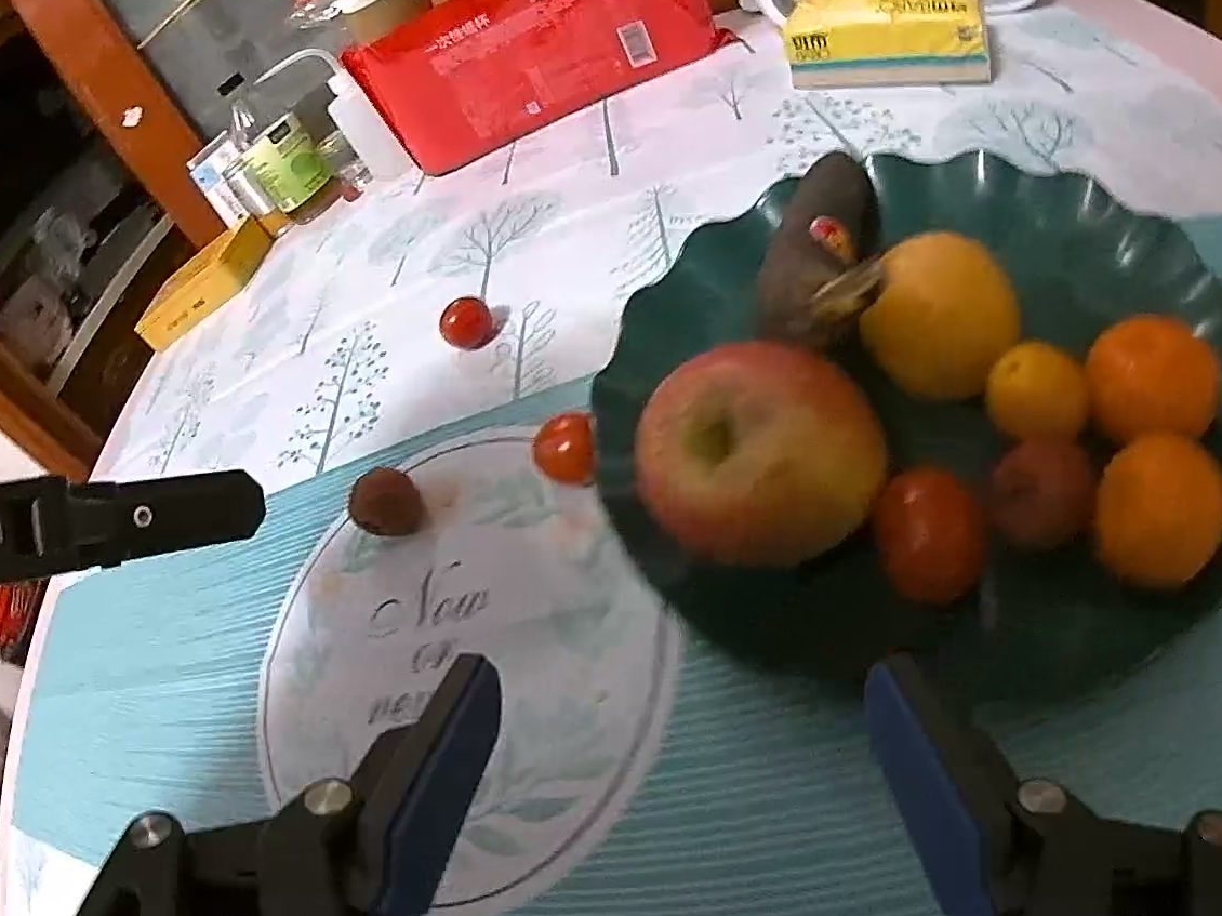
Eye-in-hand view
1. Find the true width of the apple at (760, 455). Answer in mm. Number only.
64
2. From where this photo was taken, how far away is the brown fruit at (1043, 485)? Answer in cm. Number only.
16
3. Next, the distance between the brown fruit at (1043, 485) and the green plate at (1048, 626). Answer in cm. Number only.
4
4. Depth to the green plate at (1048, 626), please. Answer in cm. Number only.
15
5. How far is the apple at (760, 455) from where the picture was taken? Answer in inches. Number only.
6
